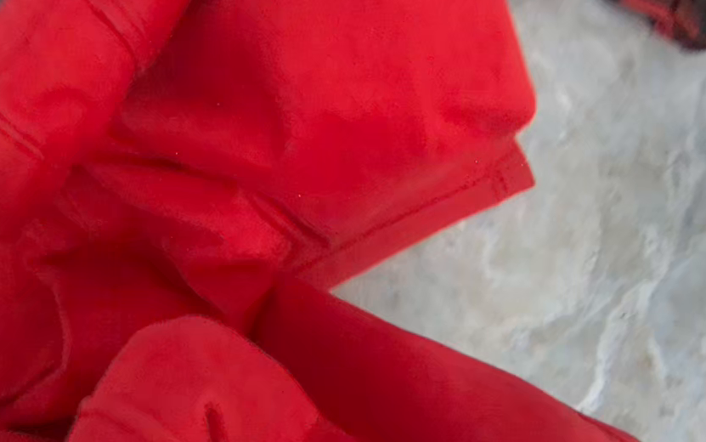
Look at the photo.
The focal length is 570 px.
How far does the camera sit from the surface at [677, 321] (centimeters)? 35.5 cm
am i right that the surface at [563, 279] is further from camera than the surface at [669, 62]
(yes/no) No
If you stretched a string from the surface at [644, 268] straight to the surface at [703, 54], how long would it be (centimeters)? 14.4 cm
